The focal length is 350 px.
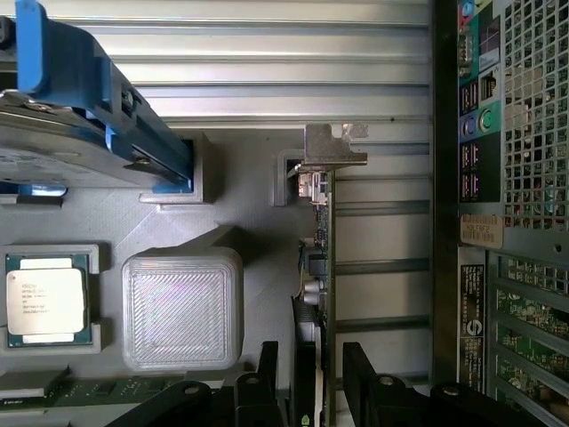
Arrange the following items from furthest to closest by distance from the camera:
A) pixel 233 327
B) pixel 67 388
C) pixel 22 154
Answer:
pixel 67 388 → pixel 22 154 → pixel 233 327

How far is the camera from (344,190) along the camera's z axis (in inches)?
9.24

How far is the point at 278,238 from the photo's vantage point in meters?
0.228

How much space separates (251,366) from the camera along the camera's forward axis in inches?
8.93

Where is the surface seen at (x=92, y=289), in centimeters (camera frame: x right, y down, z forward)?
(-11.8, 4.5, 21.6)

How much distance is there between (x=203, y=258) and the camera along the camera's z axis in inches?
3.34

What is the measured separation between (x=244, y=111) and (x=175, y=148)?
8.8 cm

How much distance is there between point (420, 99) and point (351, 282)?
133 mm

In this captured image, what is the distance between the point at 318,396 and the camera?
15.3cm

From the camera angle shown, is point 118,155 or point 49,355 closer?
point 118,155

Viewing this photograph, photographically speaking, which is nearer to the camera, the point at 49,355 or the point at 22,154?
the point at 22,154

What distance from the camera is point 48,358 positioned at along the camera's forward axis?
0.698ft

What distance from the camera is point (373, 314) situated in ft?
0.781

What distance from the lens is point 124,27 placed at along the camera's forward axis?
222mm

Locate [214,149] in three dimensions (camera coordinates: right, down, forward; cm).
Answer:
(-4.2, -4.2, 21.5)

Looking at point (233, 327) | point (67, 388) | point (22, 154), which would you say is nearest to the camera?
point (233, 327)

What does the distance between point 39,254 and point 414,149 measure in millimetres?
245

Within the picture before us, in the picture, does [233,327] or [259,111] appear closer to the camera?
[233,327]

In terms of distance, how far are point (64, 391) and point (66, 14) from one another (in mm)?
231

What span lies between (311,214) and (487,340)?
139mm

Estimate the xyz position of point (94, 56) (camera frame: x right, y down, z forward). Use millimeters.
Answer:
(-39, -33, 72)

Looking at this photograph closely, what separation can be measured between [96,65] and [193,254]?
0.152 ft

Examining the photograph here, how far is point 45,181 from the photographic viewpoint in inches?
6.98
